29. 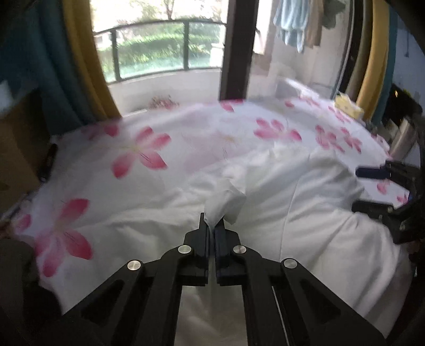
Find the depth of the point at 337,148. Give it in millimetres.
270 millimetres.
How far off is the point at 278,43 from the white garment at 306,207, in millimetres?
2094 millimetres.
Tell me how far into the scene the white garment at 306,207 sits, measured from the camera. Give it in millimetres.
151 millimetres.
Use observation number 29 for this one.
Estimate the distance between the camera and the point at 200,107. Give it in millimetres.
329 millimetres.
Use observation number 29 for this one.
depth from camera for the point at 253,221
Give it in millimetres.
146 millimetres.
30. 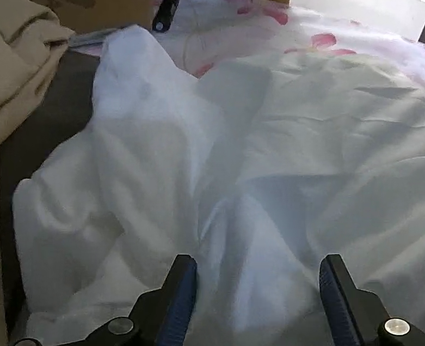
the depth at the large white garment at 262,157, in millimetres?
139 millimetres.
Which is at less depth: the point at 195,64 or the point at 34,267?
The point at 34,267.
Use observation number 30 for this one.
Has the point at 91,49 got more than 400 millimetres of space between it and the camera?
No.
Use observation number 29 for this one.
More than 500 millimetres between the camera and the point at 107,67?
Yes.
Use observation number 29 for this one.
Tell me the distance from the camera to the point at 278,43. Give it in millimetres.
1330 millimetres.
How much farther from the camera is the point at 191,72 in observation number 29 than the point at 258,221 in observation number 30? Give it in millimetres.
1383 millimetres.
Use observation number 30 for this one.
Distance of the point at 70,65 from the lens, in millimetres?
186 millimetres.
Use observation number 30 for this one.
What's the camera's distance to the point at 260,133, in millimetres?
149 millimetres.
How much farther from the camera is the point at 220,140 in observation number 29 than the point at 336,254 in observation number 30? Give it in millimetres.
142 millimetres.
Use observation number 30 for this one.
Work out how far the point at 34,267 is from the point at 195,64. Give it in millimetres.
224 millimetres.
